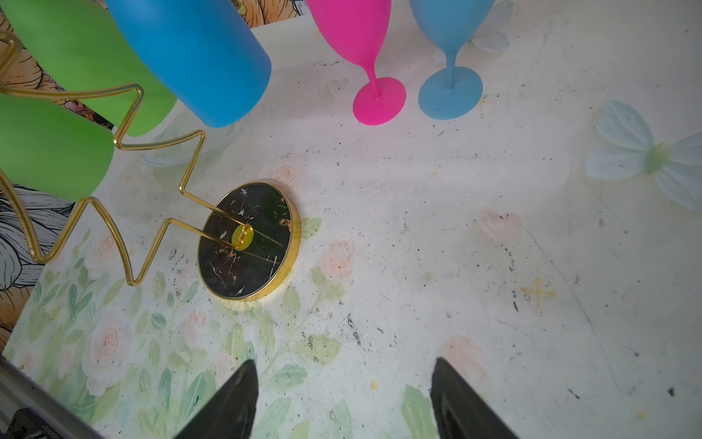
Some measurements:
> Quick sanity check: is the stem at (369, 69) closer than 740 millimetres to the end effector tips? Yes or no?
yes
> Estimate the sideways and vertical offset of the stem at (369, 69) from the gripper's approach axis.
right: 33 millimetres; up: 118 millimetres
